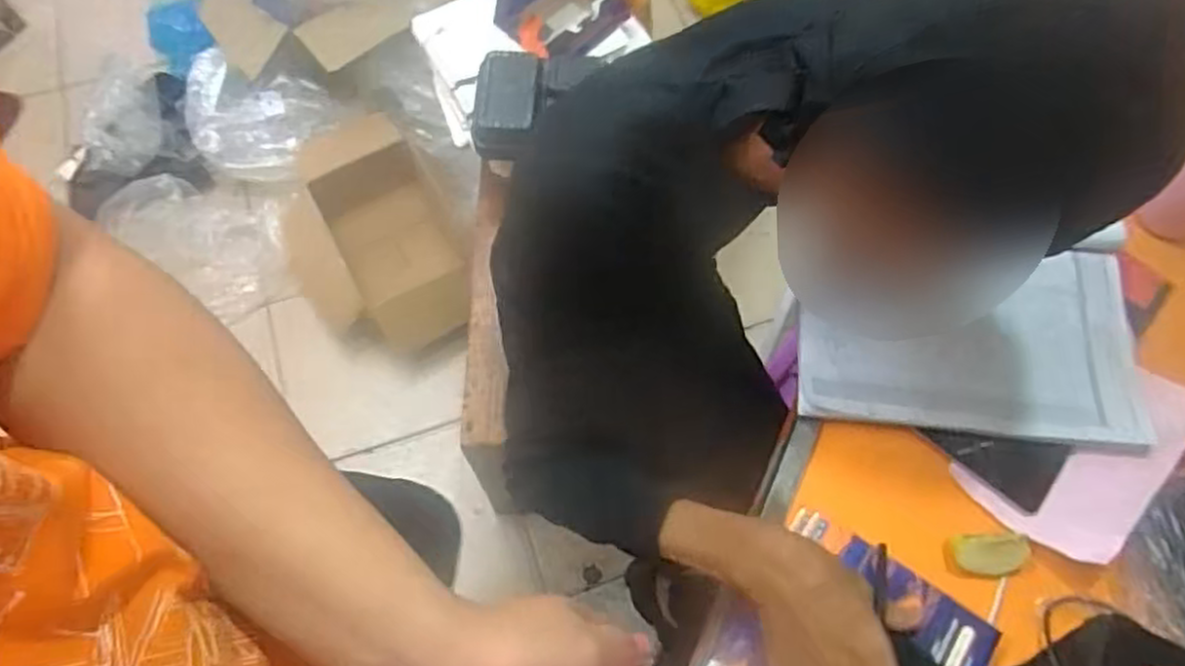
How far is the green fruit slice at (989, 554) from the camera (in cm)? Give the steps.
Endpoints: (947, 557), (1032, 551)
Physical size ≈ 6.9 cm
Apparent size = √((1032 − 947)² + (557 − 551)²) = 85 px
Focal length ≈ 730 px
Depth = focal length × physical size / apparent size = 730 × 6.9 / 85 = 59.3 cm
